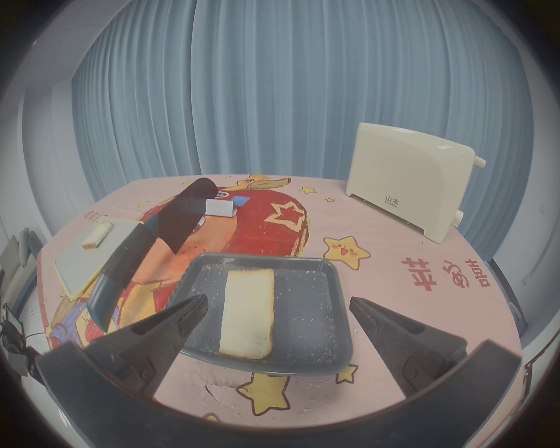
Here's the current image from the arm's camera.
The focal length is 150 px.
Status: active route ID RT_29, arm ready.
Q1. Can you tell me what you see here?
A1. A slice of bread lies in a dark grey tray on a pink cartoon-print tablecloth, with a cream toaster behind it and blue curtains in the background.

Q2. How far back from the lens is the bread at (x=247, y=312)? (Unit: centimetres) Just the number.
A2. 11.1

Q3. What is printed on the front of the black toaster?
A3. The toaster is cream, with small dark characters.

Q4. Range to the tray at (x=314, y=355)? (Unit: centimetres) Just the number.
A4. 8.7

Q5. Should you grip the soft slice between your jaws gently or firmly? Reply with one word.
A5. Gently

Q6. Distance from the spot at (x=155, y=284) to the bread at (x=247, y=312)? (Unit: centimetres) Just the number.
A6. 11.9

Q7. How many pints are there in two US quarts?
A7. Four pints

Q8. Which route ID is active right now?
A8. RT_29

